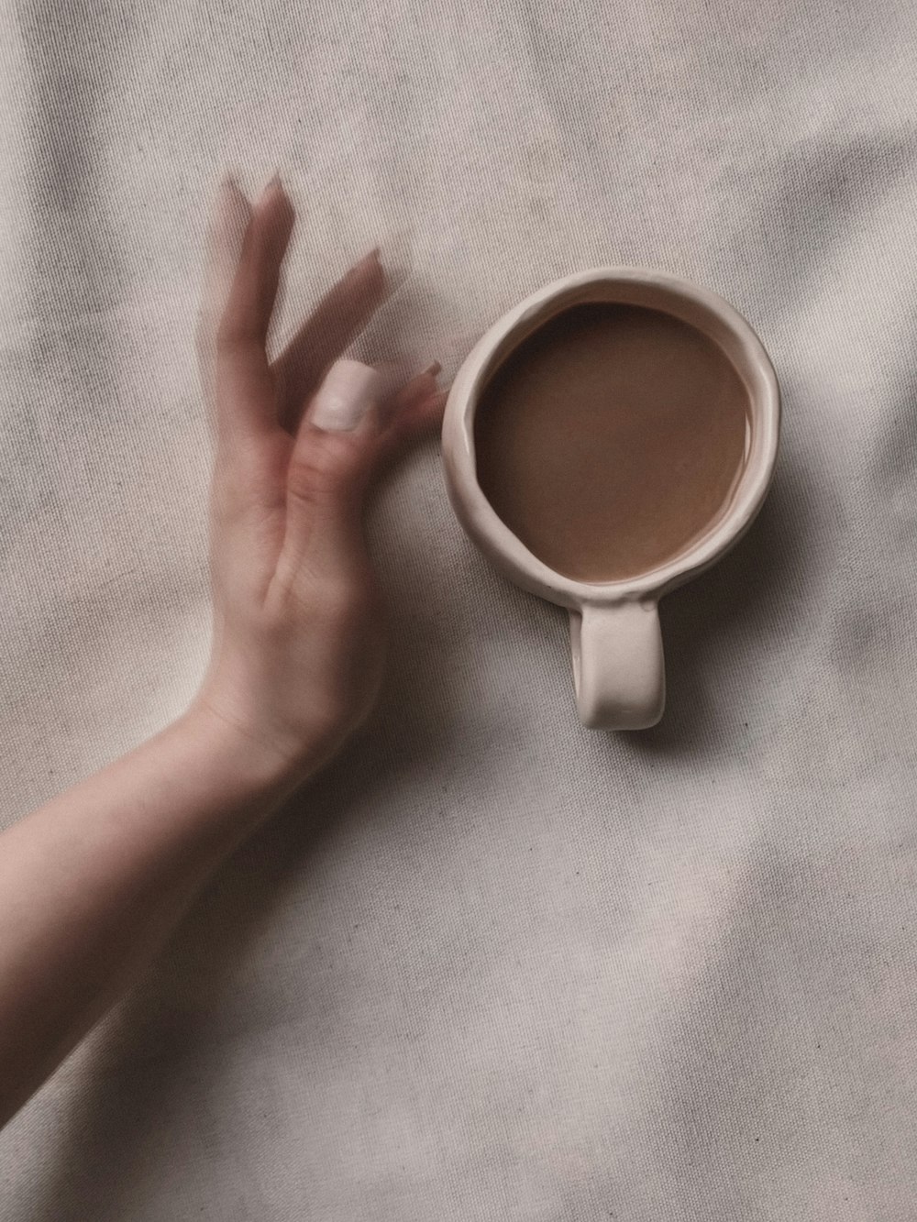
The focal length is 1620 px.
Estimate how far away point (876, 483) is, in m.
0.488
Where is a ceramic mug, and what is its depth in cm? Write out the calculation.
Pixel: (630, 601)
Edges: (604, 726), (623, 268)
Span in the image = sqrt((623 - 604)**2 + (726 - 268)**2) = 458 px
Real span ~ 12.7 cm
Distance from the camera = focal length * real span / span in the image = 1620 * 12.7 / 458 = 44.9 cm
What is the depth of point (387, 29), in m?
0.483
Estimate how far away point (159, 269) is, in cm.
48.2
